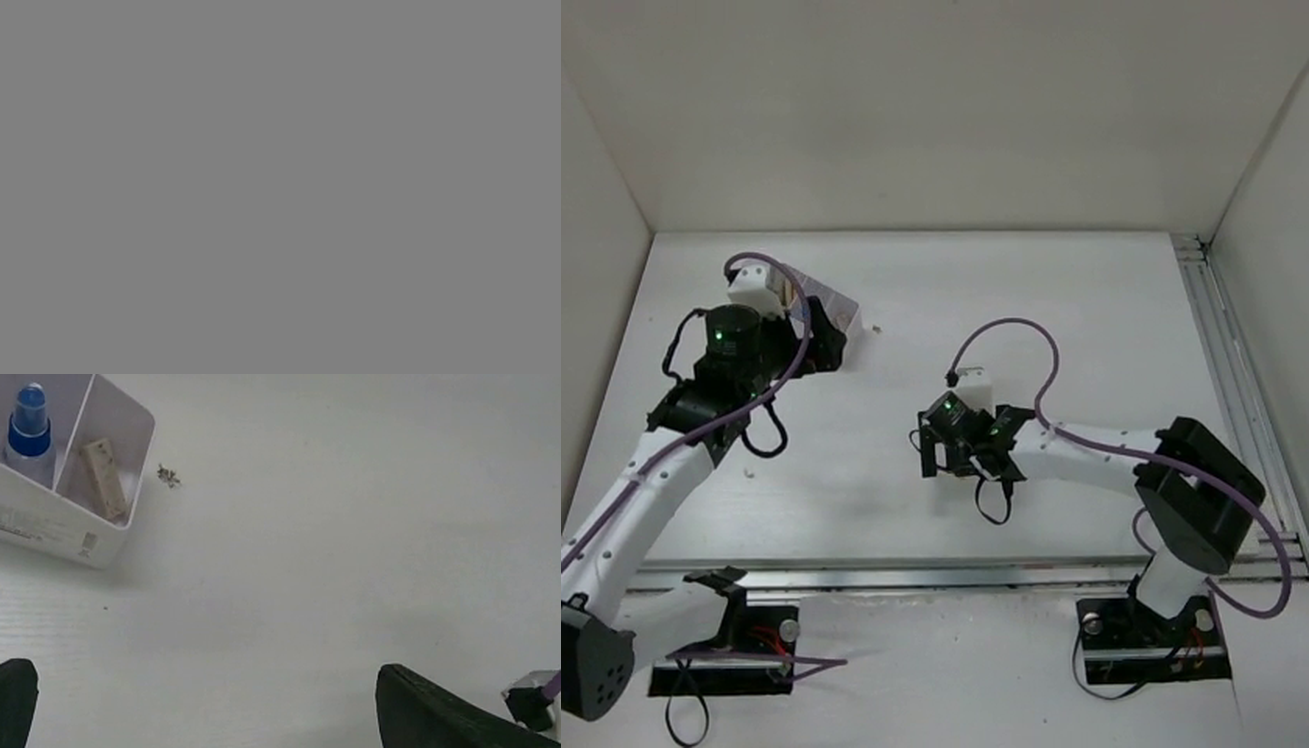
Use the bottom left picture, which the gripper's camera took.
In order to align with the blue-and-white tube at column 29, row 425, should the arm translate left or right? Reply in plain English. The lateral correction needed for the blue-and-white tube at column 29, row 425 is to the left.
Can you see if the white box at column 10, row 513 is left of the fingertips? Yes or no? Yes.
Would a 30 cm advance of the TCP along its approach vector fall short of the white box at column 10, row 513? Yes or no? No.
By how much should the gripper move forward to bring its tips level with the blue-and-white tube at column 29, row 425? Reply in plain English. The approach depth from the fingertips to the blue-and-white tube at column 29, row 425 is about 0.182 m.
